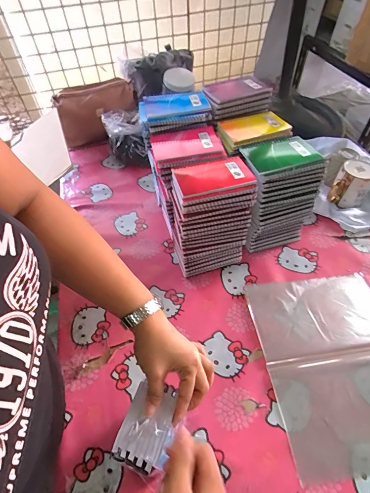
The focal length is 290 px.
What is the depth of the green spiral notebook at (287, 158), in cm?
56.2
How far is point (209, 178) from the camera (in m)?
0.516
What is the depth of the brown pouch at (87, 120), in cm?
90.3
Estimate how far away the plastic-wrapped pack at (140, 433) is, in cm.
35.8
